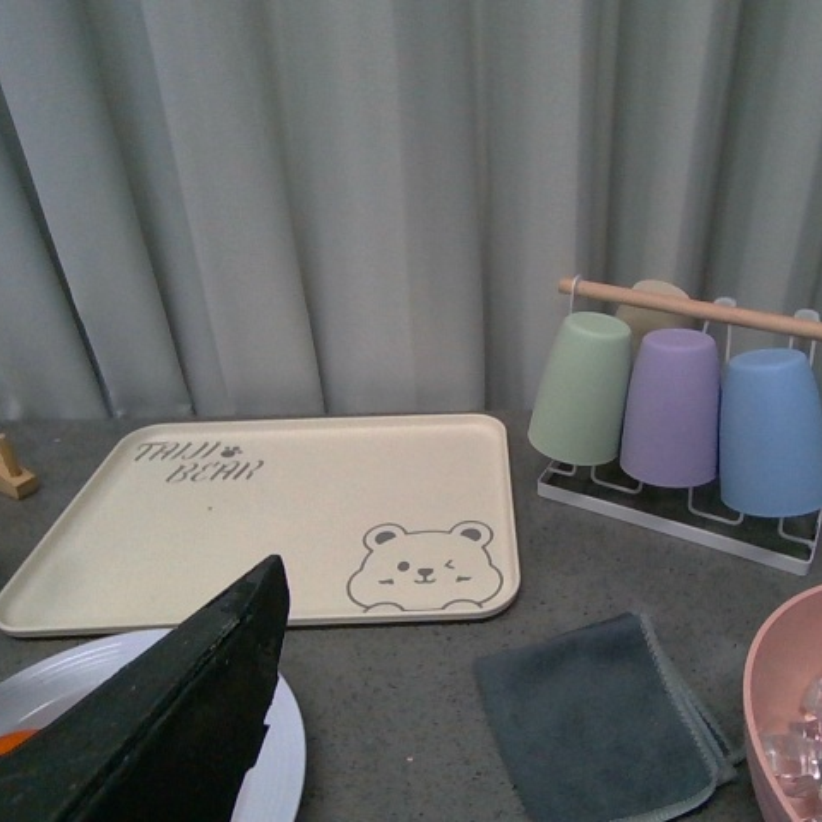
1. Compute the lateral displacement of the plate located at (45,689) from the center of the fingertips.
282 mm left
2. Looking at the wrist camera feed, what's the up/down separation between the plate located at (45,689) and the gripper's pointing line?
276 mm down
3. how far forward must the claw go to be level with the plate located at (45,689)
195 mm
